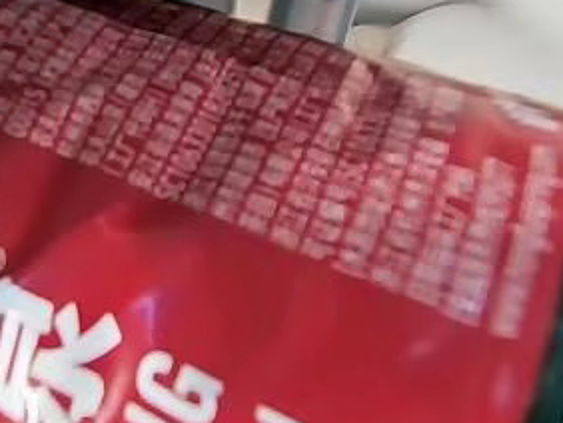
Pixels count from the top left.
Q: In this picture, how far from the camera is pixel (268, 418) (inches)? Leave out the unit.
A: 2.8
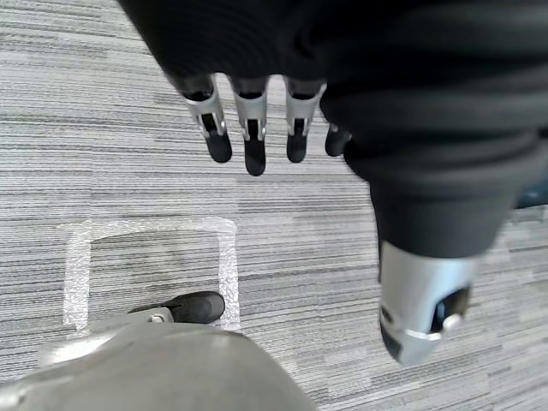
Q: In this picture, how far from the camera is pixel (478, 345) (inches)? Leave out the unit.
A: 28.2
